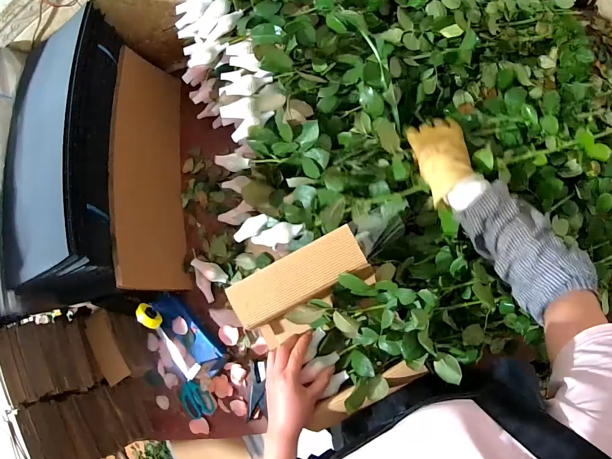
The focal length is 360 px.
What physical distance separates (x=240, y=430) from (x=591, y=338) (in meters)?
0.739

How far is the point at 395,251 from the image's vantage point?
22.81 inches

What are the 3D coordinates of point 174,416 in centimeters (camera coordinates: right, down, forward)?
(-32.7, 42.9, 72.5)

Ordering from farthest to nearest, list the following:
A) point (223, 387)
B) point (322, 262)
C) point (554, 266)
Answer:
point (223, 387) → point (322, 262) → point (554, 266)

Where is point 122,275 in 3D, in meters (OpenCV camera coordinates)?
(-0.335, 0.082, 0.585)

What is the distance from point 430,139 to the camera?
53.0cm

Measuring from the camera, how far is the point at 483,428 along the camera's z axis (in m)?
0.225

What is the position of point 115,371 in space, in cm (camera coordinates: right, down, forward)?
(-43.0, 30.2, 66.6)

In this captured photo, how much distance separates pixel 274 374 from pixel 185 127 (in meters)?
0.644

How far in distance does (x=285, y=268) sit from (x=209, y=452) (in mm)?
582

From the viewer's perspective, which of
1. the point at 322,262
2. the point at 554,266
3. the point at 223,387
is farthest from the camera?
the point at 223,387

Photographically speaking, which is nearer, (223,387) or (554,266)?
(554,266)

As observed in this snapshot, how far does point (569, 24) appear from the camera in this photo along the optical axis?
54.6 centimetres

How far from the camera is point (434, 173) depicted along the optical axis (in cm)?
50.3

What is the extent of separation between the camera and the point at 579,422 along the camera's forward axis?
162 millimetres

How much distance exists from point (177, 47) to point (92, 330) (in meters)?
0.711

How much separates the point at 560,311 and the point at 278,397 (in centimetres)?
39.0

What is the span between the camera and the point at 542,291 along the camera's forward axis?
1.232 ft

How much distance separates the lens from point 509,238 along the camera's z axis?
0.415 meters

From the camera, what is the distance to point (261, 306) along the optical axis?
1.742ft

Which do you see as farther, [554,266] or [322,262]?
[322,262]

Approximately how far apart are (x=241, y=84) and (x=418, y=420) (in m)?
0.562
